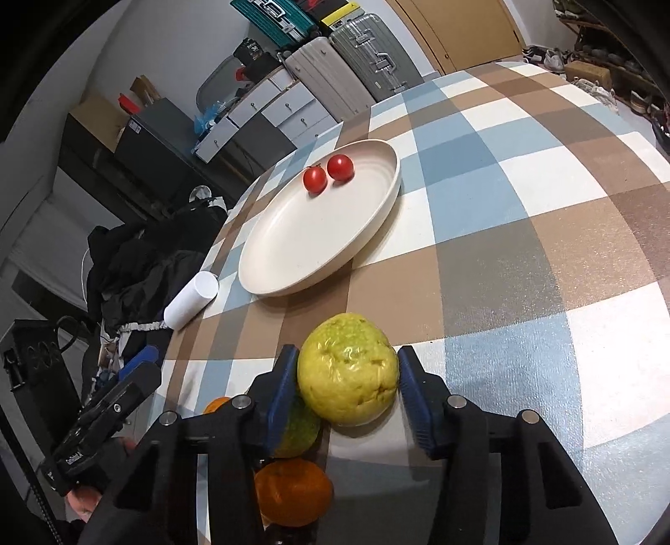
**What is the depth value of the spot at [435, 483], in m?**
Around 0.09 m.

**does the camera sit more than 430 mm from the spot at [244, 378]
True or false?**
False

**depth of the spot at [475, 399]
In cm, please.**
Somewhere near 10 cm.

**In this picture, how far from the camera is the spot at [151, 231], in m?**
Depth: 0.71 m.

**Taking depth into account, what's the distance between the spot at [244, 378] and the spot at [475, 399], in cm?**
Somewhere around 19 cm.

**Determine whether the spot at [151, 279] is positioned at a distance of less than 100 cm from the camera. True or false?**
True

